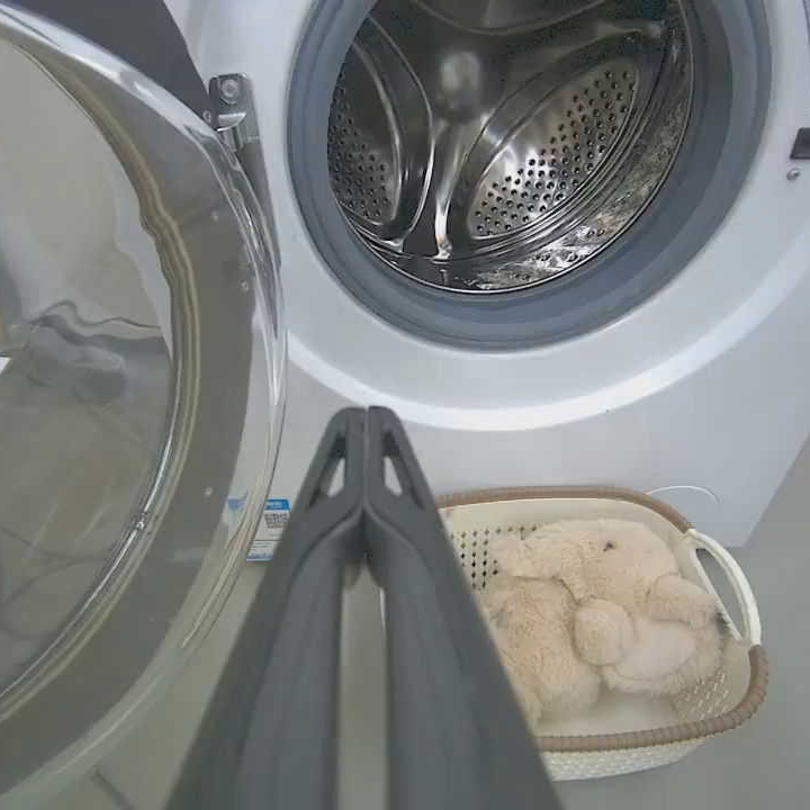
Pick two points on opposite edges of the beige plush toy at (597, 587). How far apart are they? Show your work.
True span ≈ 14.8 cm
Edge pixels: (584, 521), (619, 688)
Span in pixels = √((619 − 584)² + (688 − 521)²) = 171 px
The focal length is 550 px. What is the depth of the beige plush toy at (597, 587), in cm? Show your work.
Distance = focal length × true span ÷ span in pixels = 550 × 14.8 ÷ 171 = 47.6 cm
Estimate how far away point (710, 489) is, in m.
0.58
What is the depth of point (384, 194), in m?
0.79
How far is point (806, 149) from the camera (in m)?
0.39
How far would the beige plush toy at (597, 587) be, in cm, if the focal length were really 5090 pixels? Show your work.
Distance = focal length × true span ÷ span in pixels = 5090 × 14.8 ÷ 171 = 440.5 cm
